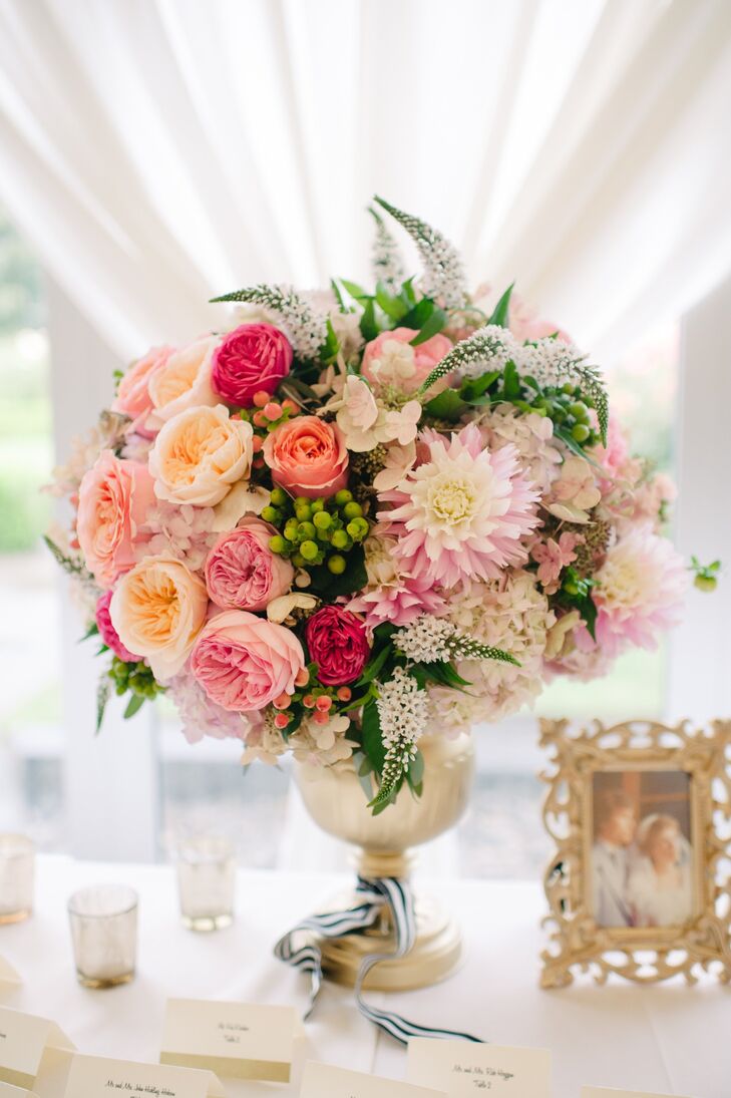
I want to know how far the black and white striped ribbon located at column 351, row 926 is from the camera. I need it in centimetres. About 102.2 centimetres.
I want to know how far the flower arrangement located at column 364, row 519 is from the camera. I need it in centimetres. About 88.3 centimetres from the camera.
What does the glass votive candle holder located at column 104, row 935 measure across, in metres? Close to 0.046 metres.
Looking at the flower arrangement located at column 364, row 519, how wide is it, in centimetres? I'd say 38.6 centimetres.
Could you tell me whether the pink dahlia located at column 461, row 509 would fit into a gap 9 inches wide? yes
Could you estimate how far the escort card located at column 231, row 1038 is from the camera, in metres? That's 0.922 metres.
